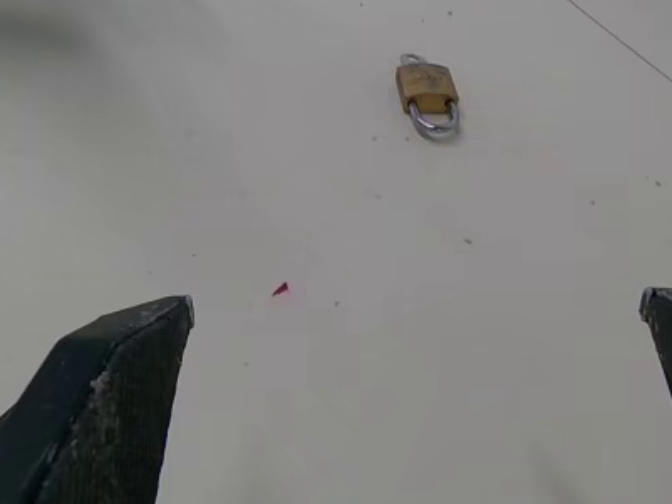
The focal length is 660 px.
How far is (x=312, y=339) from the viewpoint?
0.667 ft

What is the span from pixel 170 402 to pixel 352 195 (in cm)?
16.2

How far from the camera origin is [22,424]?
65mm

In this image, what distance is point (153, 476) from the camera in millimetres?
85

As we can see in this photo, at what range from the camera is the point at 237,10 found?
32.2cm

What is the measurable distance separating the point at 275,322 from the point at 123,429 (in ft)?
0.43

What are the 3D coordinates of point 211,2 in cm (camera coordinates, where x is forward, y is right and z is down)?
(32.5, -6.1, -12.4)

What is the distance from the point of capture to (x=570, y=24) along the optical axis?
1.154ft

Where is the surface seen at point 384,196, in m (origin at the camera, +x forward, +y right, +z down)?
(0.250, 0.019, -0.021)

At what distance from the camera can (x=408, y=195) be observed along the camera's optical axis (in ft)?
0.82

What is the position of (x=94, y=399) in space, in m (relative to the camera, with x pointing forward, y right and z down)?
(0.069, -0.025, 0.015)

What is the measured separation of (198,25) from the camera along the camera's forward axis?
1.018ft

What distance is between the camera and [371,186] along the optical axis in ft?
0.83

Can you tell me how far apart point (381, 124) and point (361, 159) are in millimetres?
24

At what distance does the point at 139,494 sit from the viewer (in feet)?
0.26

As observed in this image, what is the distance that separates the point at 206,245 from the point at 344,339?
0.194ft
